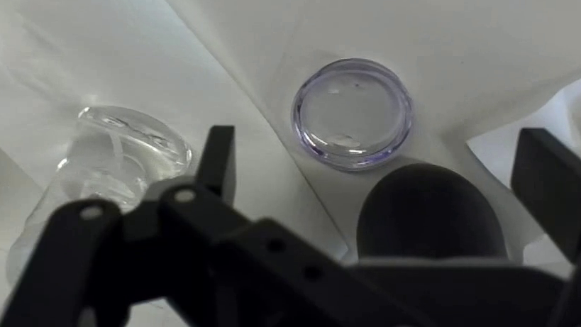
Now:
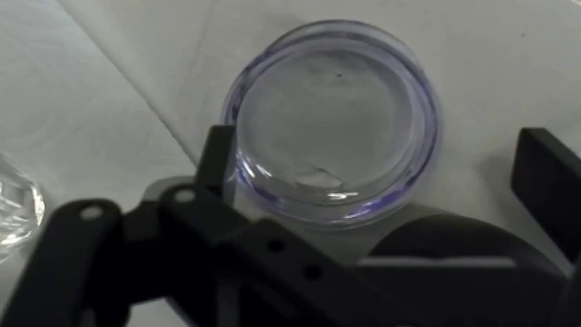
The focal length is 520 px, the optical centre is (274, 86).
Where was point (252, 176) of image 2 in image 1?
[309, 140]
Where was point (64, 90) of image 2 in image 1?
[205, 92]
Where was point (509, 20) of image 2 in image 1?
[453, 55]
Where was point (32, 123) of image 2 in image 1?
[186, 109]
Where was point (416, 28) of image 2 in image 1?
[400, 59]
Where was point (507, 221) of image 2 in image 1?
[458, 166]
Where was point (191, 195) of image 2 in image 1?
on the gripper
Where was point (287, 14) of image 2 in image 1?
[328, 51]
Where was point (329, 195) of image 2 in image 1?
[352, 151]
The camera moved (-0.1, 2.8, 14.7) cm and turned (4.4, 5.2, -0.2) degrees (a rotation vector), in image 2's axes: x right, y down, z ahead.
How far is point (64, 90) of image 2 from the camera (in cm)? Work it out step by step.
Match in image 1: (205, 92)
Lens distortion: small
With the camera's turn undone = (205, 92) rotated by (-4.4, -5.2, 0.2) degrees = (156, 132)
Disparity in x = 156 - 64 = 92 px
Pixels from centre = 156 - 274 = -118 px
Depth = (focal length × move right - pixels from centre × move ahead) / disparity = (520 × (-0.1) - (-118) × 14.7) / 92 = (-52 - (-1734.6)) / 92 = 1682.6 / 92 = 18.3 cm
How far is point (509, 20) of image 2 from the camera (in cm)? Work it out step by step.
Match in image 1: (453, 55)
Lens distortion: small
With the camera's turn undone = (453, 55) rotated by (-4.4, -5.2, 0.2) degrees = (401, 96)
Disparity in x = 401 - 509 = -108 px
Pixels from centre = 401 - 274 = 127 px
Depth = (focal length × move right - pixels from centre × move ahead) / disparity = (520 × (-0.1) - 127 × 14.7) / (-108) = (-52 - 1866.9) / (-108) = -1918.9 / (-108) = 17.8 cm
